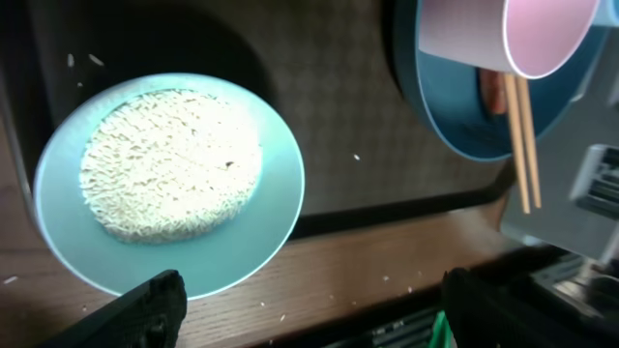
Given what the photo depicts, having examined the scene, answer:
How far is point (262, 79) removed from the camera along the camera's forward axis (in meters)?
0.19

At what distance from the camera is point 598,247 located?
0.964 ft

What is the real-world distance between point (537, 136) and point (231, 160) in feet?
0.81

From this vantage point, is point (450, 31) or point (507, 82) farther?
point (507, 82)

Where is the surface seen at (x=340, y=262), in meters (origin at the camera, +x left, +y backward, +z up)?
(-0.026, -0.282, -0.079)

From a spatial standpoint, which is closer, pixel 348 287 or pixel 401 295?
pixel 348 287

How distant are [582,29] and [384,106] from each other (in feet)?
0.39

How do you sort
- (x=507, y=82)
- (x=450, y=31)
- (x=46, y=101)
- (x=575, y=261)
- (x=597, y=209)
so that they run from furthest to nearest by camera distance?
(x=575, y=261) > (x=597, y=209) > (x=507, y=82) > (x=450, y=31) > (x=46, y=101)

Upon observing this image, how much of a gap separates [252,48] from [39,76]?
10.5 cm

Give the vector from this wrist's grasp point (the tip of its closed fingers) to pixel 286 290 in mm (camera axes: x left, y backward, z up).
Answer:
(20, -171, -65)

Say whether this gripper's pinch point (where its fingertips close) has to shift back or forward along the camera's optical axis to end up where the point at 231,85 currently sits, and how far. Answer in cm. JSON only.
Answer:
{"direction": "forward", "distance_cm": 4.6}

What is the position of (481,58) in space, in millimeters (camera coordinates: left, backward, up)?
(-94, -173, 65)

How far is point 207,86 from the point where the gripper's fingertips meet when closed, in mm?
110

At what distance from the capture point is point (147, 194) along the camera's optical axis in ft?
0.57

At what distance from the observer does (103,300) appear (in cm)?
20.0

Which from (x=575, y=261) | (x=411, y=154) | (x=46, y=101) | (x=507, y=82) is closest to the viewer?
(x=46, y=101)

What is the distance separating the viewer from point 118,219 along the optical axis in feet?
0.56

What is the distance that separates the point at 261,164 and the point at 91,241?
0.10 meters

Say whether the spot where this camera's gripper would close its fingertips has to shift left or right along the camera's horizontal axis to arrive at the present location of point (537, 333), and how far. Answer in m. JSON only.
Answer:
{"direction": "right", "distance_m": 0.044}

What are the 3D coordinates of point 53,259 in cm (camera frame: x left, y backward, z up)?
(14.9, -17.9, -4.9)

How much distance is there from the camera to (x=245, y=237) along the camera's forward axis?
7.63 inches

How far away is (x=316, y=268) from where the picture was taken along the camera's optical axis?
27.2 cm

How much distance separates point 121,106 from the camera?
0.502 feet

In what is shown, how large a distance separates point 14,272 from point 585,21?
13.59 inches

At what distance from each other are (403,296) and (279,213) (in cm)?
22.8

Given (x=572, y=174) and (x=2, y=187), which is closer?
(x=2, y=187)

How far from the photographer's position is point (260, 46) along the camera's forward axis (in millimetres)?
185
